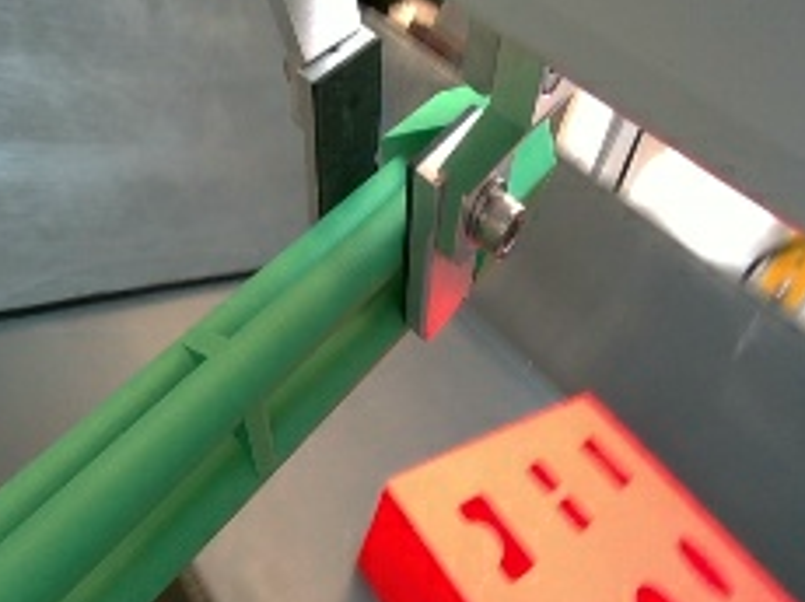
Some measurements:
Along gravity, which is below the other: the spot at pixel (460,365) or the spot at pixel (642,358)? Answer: the spot at pixel (460,365)
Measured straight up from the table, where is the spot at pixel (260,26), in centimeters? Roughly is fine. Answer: 12 centimeters
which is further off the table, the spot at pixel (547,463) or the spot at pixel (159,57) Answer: the spot at pixel (159,57)
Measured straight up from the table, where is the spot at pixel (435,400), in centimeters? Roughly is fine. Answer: 0 centimeters
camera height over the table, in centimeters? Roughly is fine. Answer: 23 centimeters
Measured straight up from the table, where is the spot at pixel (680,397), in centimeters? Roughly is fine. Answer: 6 centimeters
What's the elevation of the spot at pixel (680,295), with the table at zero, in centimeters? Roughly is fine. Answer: 12 centimeters
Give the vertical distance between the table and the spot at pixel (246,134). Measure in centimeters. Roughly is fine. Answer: 7 centimeters
